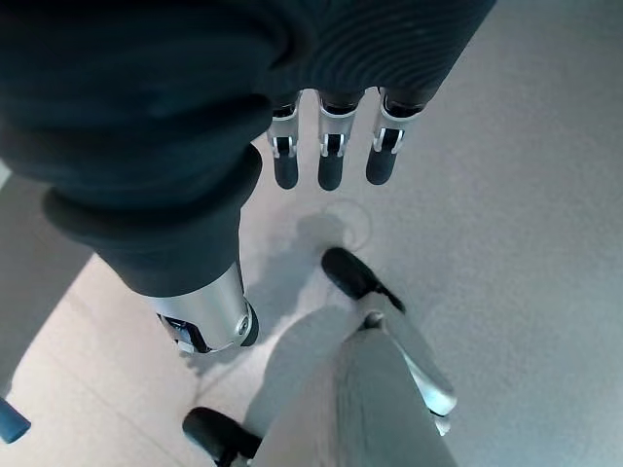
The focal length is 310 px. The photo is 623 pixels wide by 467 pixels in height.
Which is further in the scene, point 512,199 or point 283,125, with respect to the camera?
point 512,199

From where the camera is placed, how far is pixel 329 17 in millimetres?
65

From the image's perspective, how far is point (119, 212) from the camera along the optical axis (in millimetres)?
77

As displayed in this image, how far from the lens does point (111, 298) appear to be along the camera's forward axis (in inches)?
27.11

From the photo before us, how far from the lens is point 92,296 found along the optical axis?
0.694m

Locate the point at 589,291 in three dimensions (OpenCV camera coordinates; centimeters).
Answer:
(54.7, 8.1, 57.3)

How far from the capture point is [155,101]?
0.061m

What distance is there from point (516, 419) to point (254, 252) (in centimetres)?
59.9

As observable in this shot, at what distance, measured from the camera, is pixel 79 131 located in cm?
6.2

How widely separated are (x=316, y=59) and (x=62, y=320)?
85.2 centimetres

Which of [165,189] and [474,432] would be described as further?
[474,432]

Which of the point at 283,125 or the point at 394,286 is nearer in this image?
the point at 283,125

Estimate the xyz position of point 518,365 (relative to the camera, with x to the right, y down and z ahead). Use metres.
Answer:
(0.426, 0.226, 0.594)

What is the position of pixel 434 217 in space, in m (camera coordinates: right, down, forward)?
(0.284, -0.064, 0.636)

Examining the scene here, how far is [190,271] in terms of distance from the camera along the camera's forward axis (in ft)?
0.364

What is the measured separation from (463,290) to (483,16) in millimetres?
636

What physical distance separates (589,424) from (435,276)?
0.376 meters

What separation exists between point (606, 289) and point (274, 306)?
2.078 ft

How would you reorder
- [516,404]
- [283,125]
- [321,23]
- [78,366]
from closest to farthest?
[321,23]
[283,125]
[516,404]
[78,366]

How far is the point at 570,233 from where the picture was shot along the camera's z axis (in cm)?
59.4

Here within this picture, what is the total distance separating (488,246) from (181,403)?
2.365 ft

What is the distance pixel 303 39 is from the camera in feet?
0.221

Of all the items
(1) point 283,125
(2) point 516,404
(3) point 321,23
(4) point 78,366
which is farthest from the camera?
(4) point 78,366
